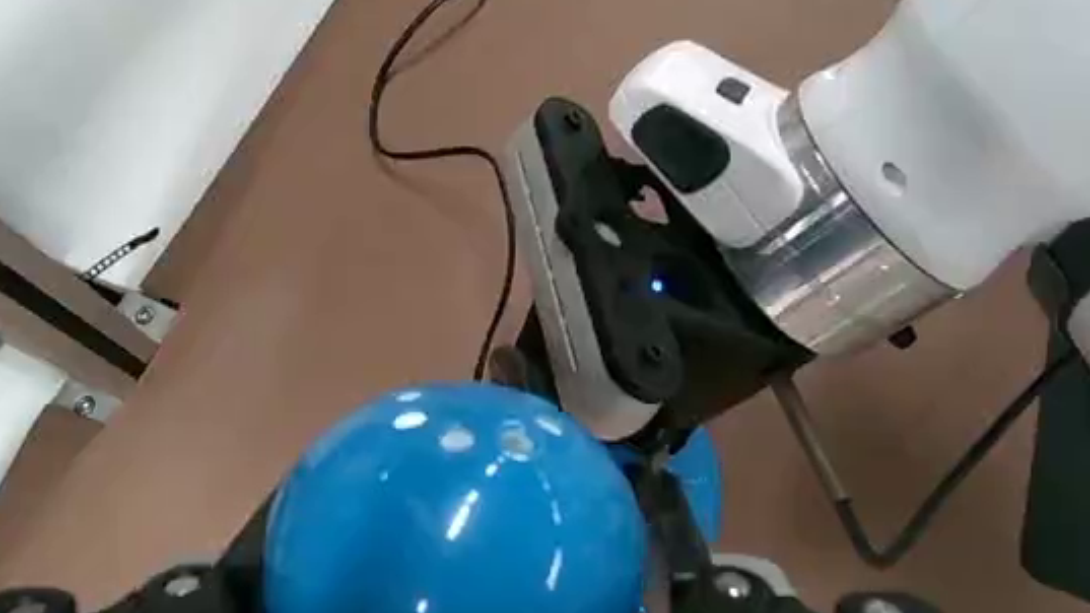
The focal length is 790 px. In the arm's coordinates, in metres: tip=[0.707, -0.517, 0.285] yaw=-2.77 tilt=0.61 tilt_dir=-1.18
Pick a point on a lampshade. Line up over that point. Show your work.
Lampshade: pixel (455, 549)
Where the gripper would land: (487, 499)
Gap right in the image: about -0.001 m
Gap up in the image: about -0.014 m
Image right, in the arm's axes = (cos(yaw), sin(yaw)) = (cos(-2.77), sin(-2.77)) = (-0.932, -0.363)
Image up, in the arm's axes = (-sin(yaw), cos(yaw)) = (0.363, -0.932)
Move = gap right * image right + gap up * image up = -0.001 * (-0.932, -0.363) + (-0.014) * (0.363, -0.932) = (-0.004, 0.013) m
New position = tip + move = (0.707, -0.517) + (-0.004, 0.013) = (0.703, -0.504) m
Distance to move = sqrt((-0.004)^2 + 0.013^2) = 0.014 m
Lined up already (within 0.02 m)? 0.014 < 0.02, so yes
